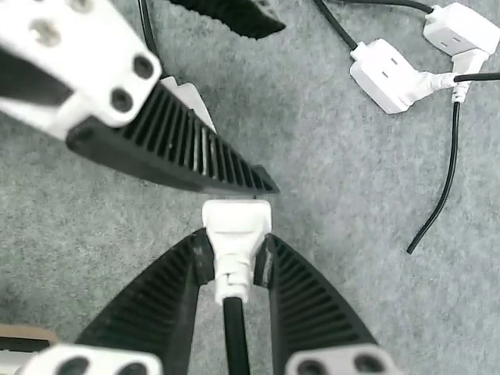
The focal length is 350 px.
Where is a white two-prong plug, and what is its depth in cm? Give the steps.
Pixel: (236, 219)
Edge pixels: (236, 200), (236, 297)
Apparent size = 297 − 200 = 97 px
Real size ≈ 3.4 cm
Depth = focal length × real size ÷ apparent size = 350 × 3.4 ÷ 97 = 12.3 cm
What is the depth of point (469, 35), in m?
0.283
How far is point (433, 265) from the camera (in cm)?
33.3
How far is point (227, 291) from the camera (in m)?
0.116
